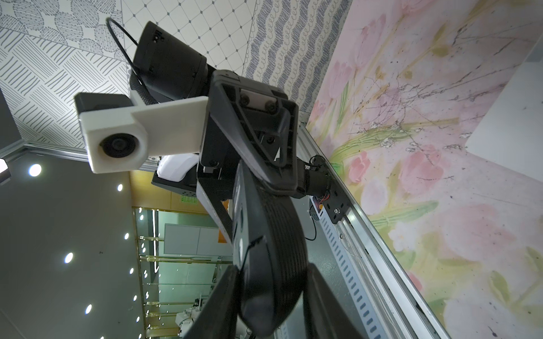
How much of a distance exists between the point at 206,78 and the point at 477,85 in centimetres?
32.8

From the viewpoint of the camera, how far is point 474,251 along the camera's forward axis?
21.7 centimetres

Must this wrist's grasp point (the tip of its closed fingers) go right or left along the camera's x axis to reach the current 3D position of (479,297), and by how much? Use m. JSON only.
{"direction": "right", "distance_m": 0.230}

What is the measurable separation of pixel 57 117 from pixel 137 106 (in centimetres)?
77.3

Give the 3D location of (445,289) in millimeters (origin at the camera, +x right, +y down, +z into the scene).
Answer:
(221, 145, 237)

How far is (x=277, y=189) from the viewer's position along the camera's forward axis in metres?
0.098

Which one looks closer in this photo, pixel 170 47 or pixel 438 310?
pixel 170 47

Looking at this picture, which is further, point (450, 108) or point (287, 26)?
point (287, 26)

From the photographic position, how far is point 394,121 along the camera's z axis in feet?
1.130

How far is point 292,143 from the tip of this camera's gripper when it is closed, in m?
0.073

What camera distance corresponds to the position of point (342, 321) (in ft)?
0.210

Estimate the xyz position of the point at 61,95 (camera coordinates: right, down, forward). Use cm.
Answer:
(-64.0, -20.0, 58.3)

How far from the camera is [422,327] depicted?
0.838ft

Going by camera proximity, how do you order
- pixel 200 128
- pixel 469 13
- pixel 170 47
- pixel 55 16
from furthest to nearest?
pixel 55 16 > pixel 469 13 > pixel 170 47 > pixel 200 128

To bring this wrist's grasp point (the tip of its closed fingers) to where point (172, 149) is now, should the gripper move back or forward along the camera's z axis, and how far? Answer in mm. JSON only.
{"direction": "forward", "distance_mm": 65}

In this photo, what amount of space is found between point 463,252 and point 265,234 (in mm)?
282

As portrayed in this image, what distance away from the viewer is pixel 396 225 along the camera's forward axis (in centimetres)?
31.0

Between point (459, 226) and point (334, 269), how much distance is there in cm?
26.4

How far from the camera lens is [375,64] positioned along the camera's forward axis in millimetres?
410

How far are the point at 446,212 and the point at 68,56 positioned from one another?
915 mm

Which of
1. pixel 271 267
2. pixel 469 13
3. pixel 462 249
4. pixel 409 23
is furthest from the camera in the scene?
pixel 409 23

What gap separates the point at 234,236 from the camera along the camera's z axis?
119 mm

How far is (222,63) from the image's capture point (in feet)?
1.971

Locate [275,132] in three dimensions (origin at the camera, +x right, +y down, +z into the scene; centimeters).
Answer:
(0.5, -2.4, 15.0)

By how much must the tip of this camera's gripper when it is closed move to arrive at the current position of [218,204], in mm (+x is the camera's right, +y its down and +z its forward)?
(-44, -20, 69)

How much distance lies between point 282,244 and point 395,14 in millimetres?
495
